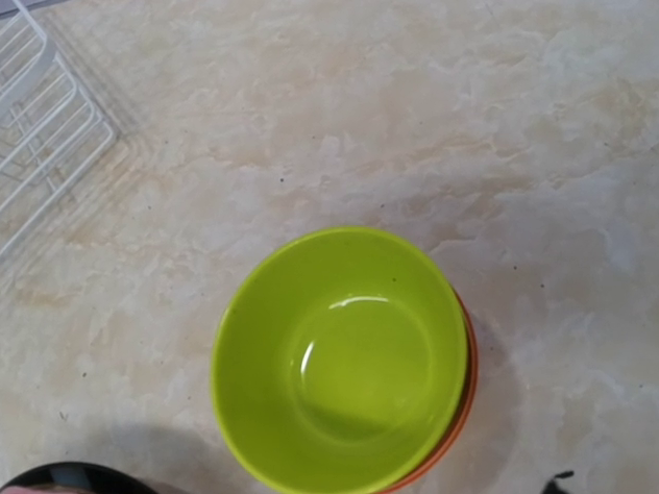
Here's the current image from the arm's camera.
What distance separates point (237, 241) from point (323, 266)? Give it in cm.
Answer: about 10.4 cm
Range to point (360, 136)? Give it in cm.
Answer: about 33.4 cm
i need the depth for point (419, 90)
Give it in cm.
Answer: about 33.5 cm
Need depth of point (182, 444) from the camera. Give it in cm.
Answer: about 29.3 cm
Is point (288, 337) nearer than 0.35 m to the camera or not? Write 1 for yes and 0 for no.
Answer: 1
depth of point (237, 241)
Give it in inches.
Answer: about 13.1 in
